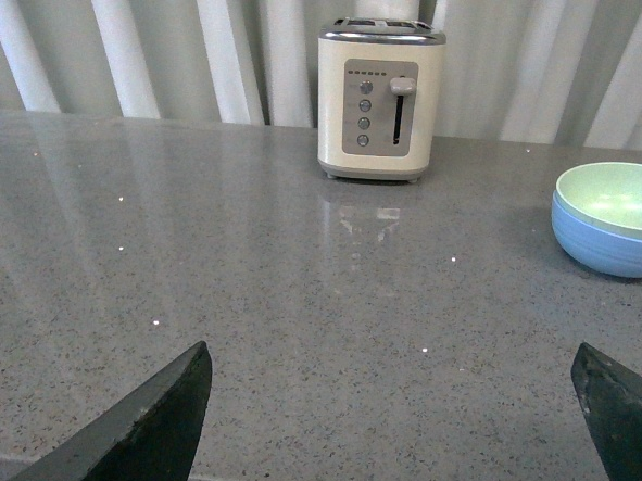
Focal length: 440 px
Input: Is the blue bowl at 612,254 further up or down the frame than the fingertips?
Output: up
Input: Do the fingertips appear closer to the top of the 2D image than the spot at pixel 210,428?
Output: yes
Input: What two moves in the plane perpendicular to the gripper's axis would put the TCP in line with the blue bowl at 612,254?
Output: right 221 mm, then down 108 mm
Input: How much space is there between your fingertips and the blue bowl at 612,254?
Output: 351 mm
